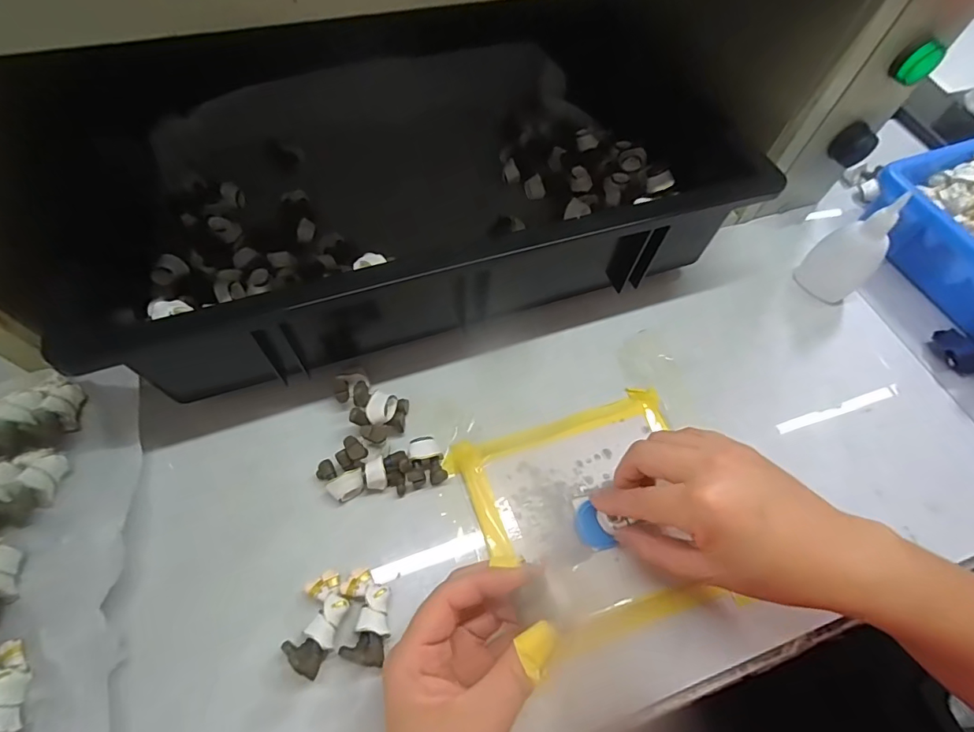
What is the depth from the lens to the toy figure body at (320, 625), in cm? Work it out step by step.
Edges: (338, 574), (296, 672)
Real size across the view: about 5.8 cm
Apparent size = sqrt((338 - 296)^2 + (672 - 574)^2) = 107 px
Focal length: about 470 px
Depth = focal length * real size / apparent size = 470 * 5.8 / 107 = 25.5 cm
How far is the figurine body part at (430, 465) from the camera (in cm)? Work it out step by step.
Edges: (420, 436), (420, 487)
Real size across the view: about 3.3 cm
Apparent size = 487 - 436 = 51 px
Depth = focal length * real size / apparent size = 470 * 3.3 / 51 = 30.4 cm
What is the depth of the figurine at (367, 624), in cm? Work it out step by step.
Edges: (366, 569), (363, 666)
Real size across the view: about 5.4 cm
Apparent size = sqrt((366 - 363)^2 + (666 - 569)^2) = 97 px
Depth = focal length * real size / apparent size = 470 * 5.4 / 97 = 26.2 cm
